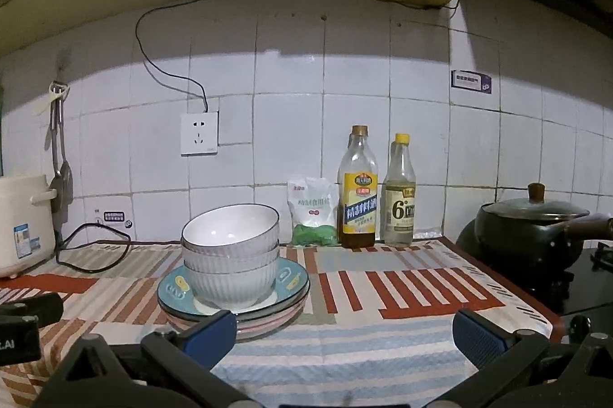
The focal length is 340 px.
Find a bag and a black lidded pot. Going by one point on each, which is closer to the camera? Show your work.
Bag: at (313, 213), depth ≈ 71.8 cm
Black lidded pot: at (534, 231), depth ≈ 56.2 cm
Comparison: 56.2 < 71.8
Answer: black lidded pot
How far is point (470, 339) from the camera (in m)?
0.117
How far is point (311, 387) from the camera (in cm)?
34.0
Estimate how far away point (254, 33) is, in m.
0.623
